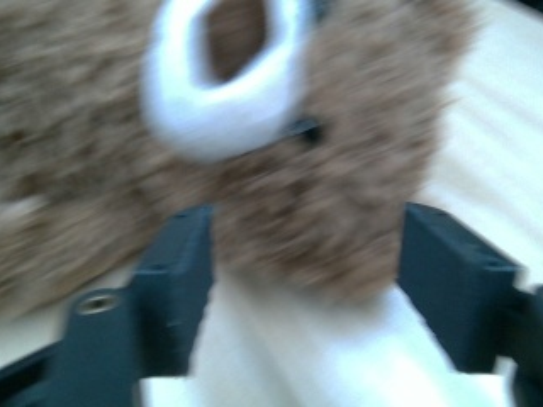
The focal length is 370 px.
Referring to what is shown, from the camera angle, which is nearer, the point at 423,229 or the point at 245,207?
the point at 423,229

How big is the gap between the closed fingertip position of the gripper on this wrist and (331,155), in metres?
0.044

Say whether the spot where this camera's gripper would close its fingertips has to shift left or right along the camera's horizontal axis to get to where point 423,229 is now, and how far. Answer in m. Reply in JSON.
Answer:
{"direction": "right", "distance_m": 0.027}

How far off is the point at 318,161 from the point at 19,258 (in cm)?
12.7

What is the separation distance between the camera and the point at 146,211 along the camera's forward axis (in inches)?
6.80

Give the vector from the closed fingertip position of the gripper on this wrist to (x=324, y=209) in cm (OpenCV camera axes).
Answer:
(1.2, -0.4, 3.9)

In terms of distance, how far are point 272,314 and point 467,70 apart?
260mm

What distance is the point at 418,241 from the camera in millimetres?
90

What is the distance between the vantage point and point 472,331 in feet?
0.236

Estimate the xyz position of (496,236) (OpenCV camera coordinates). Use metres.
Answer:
(0.121, 0.018, 0.197)

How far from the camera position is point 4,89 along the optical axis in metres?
0.169

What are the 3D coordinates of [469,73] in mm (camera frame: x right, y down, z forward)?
(159, -104, 293)

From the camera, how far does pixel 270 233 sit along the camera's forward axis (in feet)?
0.523

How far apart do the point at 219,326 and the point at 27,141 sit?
12.0cm

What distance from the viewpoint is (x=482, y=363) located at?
0.242ft

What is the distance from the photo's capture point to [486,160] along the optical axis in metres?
0.233

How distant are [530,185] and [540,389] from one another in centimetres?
20.0

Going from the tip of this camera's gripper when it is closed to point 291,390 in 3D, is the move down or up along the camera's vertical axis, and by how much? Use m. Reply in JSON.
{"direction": "down", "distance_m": 0.068}

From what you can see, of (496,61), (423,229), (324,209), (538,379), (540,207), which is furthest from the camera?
(496,61)

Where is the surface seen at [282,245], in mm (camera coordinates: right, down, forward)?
(5, 18, 160)

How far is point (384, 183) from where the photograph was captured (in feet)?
0.488

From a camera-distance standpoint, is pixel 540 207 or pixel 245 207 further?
pixel 540 207

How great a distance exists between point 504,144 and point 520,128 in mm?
25

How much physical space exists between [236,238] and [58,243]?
0.248ft

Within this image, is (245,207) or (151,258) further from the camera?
(245,207)

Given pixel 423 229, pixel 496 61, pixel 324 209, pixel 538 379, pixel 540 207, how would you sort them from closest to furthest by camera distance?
pixel 538 379 < pixel 423 229 < pixel 324 209 < pixel 540 207 < pixel 496 61

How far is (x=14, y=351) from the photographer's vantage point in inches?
5.95
